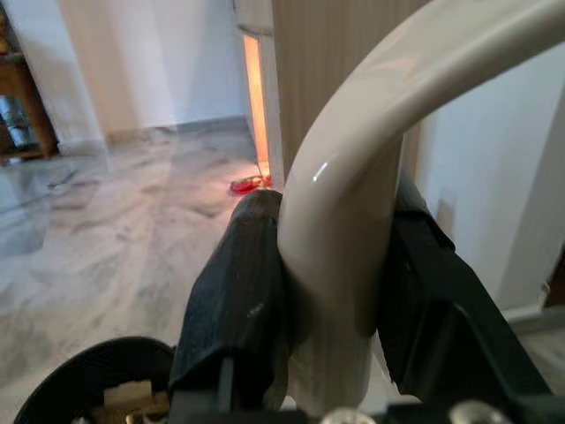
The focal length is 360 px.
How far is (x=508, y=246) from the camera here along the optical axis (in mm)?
825

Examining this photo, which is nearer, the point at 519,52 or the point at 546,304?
the point at 519,52

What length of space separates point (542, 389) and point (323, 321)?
49 millimetres

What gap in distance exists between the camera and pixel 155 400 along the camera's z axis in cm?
72.9

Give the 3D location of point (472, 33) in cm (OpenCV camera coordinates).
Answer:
(3.9, -3.6, 7.3)

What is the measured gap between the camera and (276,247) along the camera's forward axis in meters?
0.068

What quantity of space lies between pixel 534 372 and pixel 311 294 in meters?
0.055

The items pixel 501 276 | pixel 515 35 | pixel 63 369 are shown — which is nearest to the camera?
pixel 515 35

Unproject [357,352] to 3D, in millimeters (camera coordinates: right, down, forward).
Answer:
(17, 32, 80)

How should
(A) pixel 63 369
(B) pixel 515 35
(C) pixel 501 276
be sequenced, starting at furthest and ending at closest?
(C) pixel 501 276
(A) pixel 63 369
(B) pixel 515 35

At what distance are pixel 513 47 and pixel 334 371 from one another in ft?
0.252

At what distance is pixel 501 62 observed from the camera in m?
0.074

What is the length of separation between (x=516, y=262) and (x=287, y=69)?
28.19 inches

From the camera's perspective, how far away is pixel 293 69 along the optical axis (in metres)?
0.913

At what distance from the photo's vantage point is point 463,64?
0.249 feet

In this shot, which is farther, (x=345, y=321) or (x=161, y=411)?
(x=161, y=411)

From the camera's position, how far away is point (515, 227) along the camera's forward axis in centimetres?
80.3

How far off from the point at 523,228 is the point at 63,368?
96.5cm

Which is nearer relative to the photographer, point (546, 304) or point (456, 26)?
point (456, 26)

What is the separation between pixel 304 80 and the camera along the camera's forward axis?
36.61 inches

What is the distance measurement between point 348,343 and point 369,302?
1.1 cm

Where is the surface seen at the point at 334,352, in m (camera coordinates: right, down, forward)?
(0.011, 0.031, 0.077)

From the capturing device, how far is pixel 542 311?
0.892m
